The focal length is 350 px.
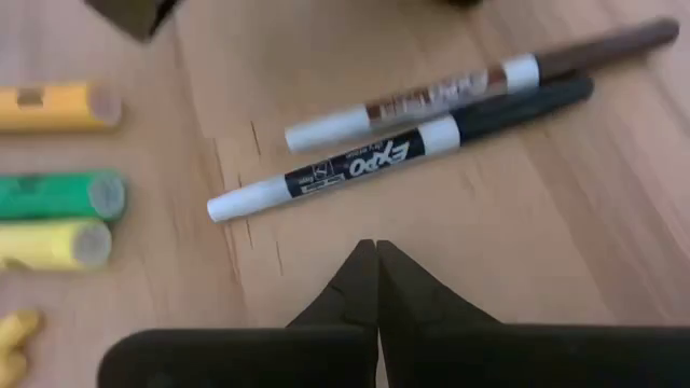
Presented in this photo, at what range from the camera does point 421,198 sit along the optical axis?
0.396 feet

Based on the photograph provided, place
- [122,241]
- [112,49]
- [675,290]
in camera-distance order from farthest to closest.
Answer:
[112,49], [122,241], [675,290]

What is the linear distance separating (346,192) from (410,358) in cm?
6.7

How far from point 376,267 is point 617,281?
80mm

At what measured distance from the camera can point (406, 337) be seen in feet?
0.23

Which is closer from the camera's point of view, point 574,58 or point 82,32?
point 574,58

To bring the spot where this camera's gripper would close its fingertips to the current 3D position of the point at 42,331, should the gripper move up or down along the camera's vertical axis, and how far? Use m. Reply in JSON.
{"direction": "down", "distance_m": 0.030}

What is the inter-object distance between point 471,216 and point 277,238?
6.7 centimetres

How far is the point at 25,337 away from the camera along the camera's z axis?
12.6 centimetres

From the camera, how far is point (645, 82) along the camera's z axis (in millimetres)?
121

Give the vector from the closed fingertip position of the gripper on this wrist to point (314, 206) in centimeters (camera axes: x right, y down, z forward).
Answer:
(-2.0, -1.5, 1.6)

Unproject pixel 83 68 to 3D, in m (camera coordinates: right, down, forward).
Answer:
(-0.115, -0.057, 0.155)

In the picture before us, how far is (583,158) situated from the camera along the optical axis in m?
0.12

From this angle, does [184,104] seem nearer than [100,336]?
No

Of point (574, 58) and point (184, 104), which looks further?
point (184, 104)

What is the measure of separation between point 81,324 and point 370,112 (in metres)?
0.13

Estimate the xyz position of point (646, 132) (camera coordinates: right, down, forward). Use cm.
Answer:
(10.2, -2.2, 11.7)

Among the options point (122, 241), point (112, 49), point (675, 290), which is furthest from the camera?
point (112, 49)

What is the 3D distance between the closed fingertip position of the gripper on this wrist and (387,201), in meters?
0.02

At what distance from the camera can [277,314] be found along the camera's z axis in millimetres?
117

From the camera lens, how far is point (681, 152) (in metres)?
0.11

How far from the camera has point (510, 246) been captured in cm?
11.3

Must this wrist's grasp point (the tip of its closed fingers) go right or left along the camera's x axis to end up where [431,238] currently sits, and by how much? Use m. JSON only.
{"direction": "right", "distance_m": 0.019}

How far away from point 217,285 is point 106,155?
7.4 cm

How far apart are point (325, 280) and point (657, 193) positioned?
11.1 centimetres

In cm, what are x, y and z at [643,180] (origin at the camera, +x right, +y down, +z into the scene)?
(9.8, -0.5, 11.3)

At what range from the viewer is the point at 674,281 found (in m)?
0.10
